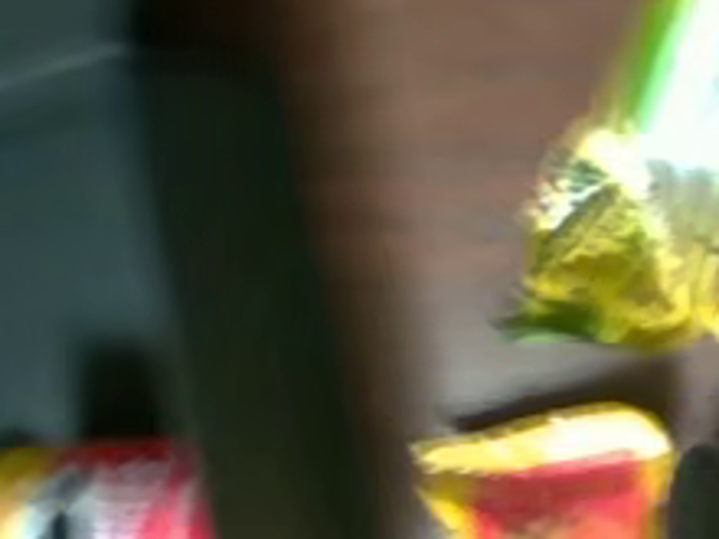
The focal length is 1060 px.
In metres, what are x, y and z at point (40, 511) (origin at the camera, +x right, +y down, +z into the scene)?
(-0.088, 0.066, 0.294)

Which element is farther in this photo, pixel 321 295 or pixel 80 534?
pixel 321 295

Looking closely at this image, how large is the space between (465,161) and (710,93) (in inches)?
3.19

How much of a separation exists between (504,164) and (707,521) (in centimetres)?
20.6

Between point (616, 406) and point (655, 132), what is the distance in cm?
8.6

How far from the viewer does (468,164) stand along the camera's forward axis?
0.293 meters

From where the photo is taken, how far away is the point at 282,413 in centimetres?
29.1

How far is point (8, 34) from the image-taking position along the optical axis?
0.254 meters

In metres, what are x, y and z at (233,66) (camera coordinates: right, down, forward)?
(-0.035, -0.056, 0.289)

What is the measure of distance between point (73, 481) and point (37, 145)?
11.6cm

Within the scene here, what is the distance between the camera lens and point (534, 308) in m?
0.273

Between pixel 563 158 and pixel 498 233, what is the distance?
0.027 m

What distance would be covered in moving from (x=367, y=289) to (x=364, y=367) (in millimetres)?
23

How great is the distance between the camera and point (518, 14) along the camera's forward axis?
0.280m

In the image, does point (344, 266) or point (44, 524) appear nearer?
point (44, 524)

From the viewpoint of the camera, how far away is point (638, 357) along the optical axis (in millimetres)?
286

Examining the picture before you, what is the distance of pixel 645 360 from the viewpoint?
0.285 metres

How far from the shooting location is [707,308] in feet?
0.824

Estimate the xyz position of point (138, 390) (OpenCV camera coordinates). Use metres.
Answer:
(-0.072, 0.039, 0.348)

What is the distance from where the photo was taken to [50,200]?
34.9 cm
